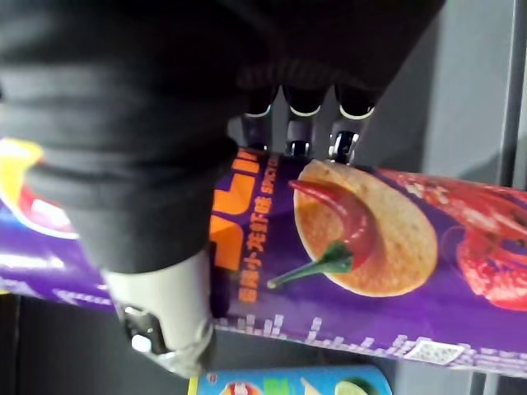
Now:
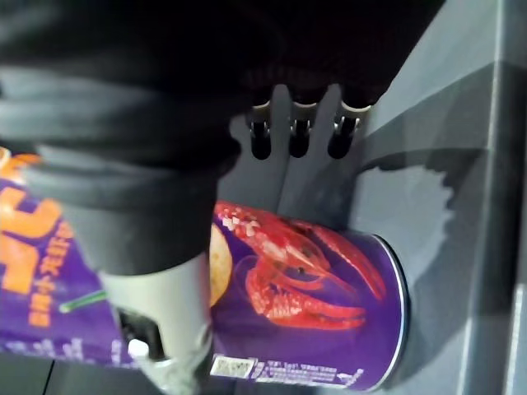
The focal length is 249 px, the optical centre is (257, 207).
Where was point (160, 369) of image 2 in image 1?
on the gripper
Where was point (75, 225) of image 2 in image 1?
on the gripper
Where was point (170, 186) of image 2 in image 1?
on the gripper
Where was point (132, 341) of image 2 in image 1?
on the gripper
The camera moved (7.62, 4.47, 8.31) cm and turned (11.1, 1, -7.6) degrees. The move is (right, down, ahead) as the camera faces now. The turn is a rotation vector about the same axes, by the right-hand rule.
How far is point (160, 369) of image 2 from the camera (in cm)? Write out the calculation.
Same point in image 1: it moves with the camera, so can't triangulate
Depth by eye ≈ 8.0 cm
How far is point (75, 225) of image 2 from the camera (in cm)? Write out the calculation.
Same point in image 1: it moves with the camera, so can't triangulate
Depth by eye ≈ 5.6 cm
